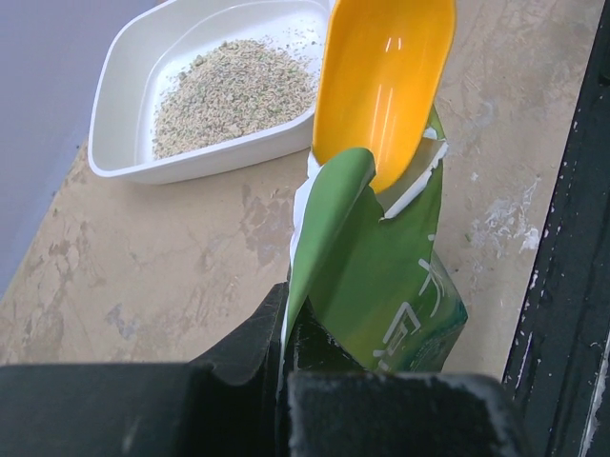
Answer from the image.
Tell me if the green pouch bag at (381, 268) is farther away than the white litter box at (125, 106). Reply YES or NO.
NO
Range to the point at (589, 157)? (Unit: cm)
34.0 centimetres
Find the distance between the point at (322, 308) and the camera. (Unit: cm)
13.8 centimetres
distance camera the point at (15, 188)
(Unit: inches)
23.6 inches
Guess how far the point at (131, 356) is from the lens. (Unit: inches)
18.3 inches
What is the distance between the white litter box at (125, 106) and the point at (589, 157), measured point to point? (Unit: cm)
59.3 centimetres
